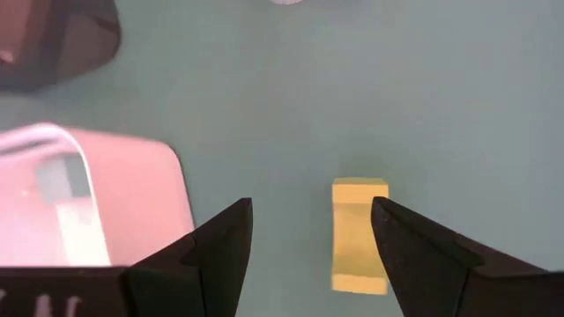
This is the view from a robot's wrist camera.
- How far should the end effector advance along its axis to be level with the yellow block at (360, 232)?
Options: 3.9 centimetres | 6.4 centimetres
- 3.9 centimetres
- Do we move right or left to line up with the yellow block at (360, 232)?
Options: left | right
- right
